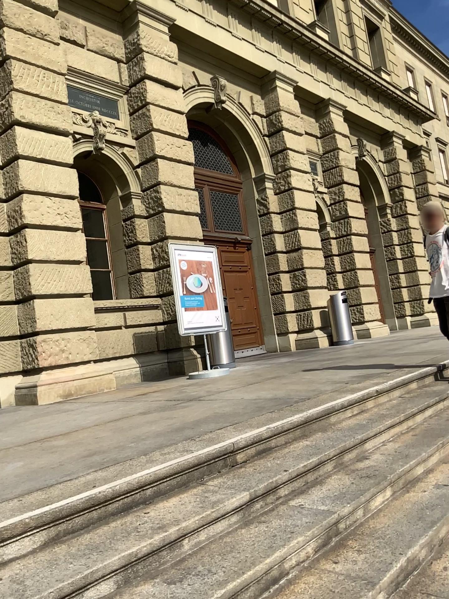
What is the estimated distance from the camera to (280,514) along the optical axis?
2.34 m

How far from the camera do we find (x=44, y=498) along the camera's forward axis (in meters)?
2.04

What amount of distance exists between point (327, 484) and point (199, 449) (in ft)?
2.34

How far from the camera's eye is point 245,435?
3102 mm

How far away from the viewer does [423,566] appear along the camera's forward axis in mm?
2146

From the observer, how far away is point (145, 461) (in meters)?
2.50

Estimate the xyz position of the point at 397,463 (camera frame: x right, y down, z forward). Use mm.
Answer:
(1026, 1003, 2939)

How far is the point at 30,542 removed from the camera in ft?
6.21

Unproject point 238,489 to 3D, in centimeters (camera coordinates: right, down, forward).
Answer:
(7, 95, 243)

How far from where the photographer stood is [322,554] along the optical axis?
7.08ft

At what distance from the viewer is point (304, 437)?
3.21m

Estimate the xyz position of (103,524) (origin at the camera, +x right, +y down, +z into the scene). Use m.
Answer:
(-0.50, 0.96, 2.08)

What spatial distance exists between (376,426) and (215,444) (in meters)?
1.29

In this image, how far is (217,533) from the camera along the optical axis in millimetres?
2158
